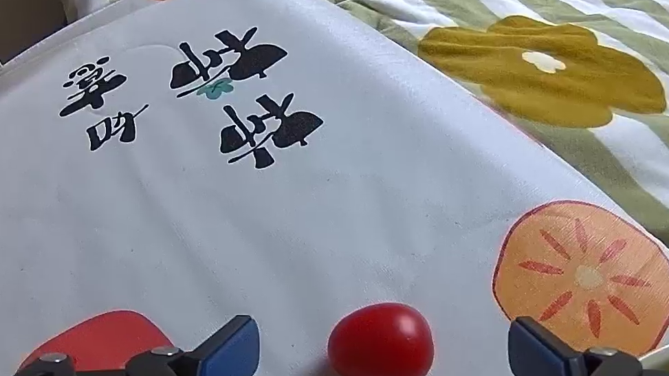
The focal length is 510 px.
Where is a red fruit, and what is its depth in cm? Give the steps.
Location: (381, 346)
Edges: (327, 345), (433, 345)
Apparent span = 433 - 327 = 106 px
True span ≈ 3.6 cm
Depth = focal length × true span / apparent span = 510 × 3.6 / 106 = 17.3 cm
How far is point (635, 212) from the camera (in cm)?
43.9
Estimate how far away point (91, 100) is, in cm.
27.4
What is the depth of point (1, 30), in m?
0.974
